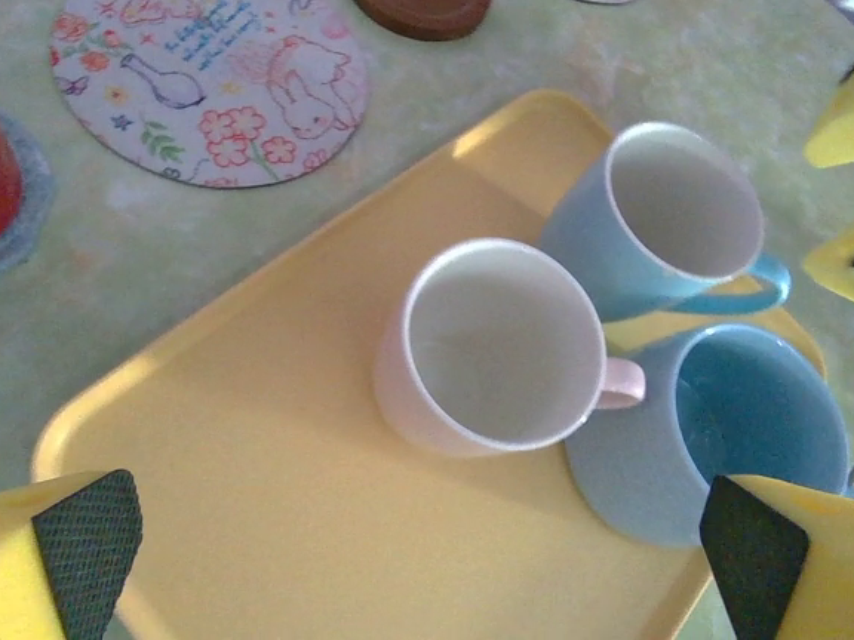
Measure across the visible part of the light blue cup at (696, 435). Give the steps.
Physical span ≈ 12.2 cm
Edge pixels: (575, 480), (827, 388)
Apparent span = sqrt((827 - 575)^2 + (480 - 388)^2) = 268 px
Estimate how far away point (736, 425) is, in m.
0.31
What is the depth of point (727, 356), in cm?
28.1
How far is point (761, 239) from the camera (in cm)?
26.3
